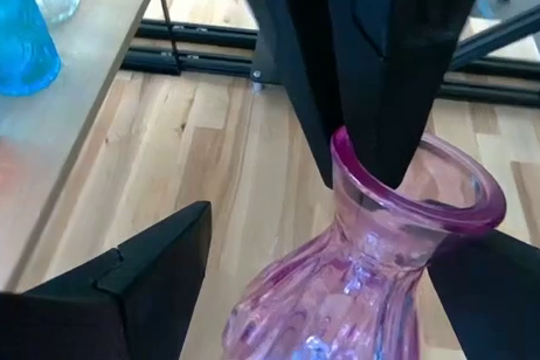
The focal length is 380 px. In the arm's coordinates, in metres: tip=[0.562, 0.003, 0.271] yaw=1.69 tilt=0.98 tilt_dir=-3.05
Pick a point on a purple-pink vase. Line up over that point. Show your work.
Purple-pink vase: at (325, 307)
Spot straight below the gripper: (320, 219)
Offset right in the image ≈ -0.001 m
Offset up in the image ≈ -0.027 m
Image right, in the arm's axes = (cos(yaw), sin(yaw)) = (cos(1.69), sin(1.69)) = (-0.119, 0.993)
Image up, in the arm's axes = (-sin(yaw), cos(yaw)) = (-0.993, -0.119)
Move = offset right · image right + offset up · image up = -0.001 · (-0.119, 0.993) + (-0.027) · (-0.993, -0.119) = (0.027, 0.002) m
Target = tip + move = (0.562, 0.003) + (0.027, 0.002) = (0.589, 0.005) m
Length of the move = √(0.027² + 0.002²) = 0.027 m
Lined up to begin with (within 0.02 m)? 0.027 ≥ 0.02, so no
